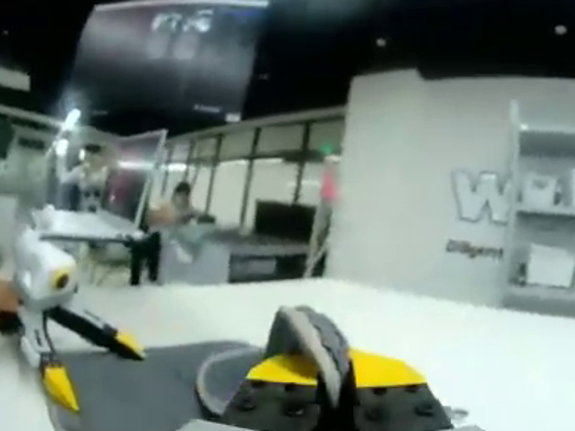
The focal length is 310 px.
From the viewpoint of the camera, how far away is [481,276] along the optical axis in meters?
2.255

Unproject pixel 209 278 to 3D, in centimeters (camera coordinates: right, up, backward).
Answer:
(-63.5, -50.2, -243.9)

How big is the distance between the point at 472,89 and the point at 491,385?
2913 mm

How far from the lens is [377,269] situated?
2.849 metres

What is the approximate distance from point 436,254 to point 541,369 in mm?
2345

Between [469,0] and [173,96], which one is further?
[469,0]

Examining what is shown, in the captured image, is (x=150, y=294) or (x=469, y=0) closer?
(x=150, y=294)

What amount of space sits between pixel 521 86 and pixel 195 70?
2.857 meters

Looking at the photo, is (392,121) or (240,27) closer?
(240,27)

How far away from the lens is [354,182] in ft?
9.998

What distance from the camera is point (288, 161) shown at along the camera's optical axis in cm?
445.7

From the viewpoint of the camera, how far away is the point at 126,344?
1.129ft

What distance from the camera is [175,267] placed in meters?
2.576

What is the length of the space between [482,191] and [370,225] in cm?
110.7

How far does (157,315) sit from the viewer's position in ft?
1.781

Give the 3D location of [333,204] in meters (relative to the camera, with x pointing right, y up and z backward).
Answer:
(0.460, 0.110, -3.129)

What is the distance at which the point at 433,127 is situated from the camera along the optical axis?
2.643 m

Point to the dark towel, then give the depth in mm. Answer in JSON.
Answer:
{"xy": [154, 408], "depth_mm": 255}
